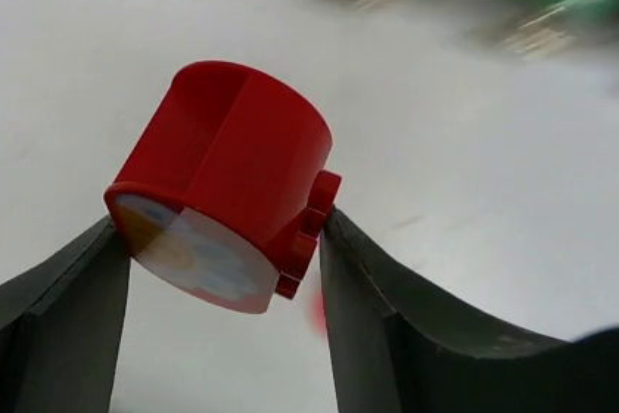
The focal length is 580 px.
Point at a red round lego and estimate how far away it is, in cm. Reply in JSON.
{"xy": [229, 167], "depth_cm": 11.5}
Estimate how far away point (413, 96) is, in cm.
31.0
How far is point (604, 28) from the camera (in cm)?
27.5
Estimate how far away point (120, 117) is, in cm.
36.2
